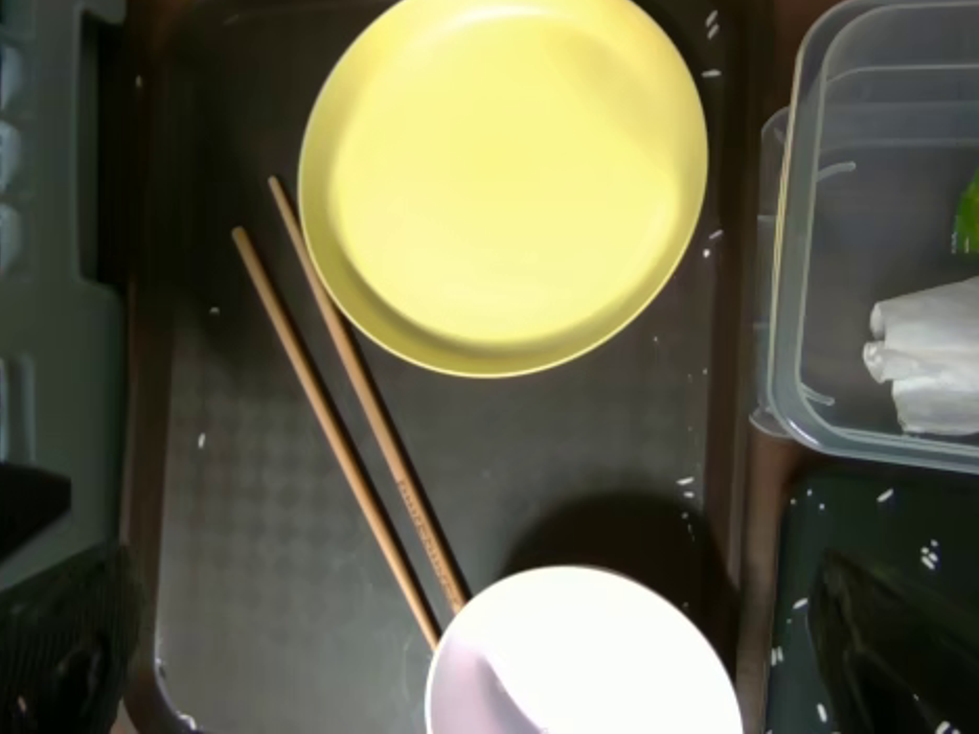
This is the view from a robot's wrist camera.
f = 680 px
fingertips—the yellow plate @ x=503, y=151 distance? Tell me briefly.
Something like 25.9 centimeters.

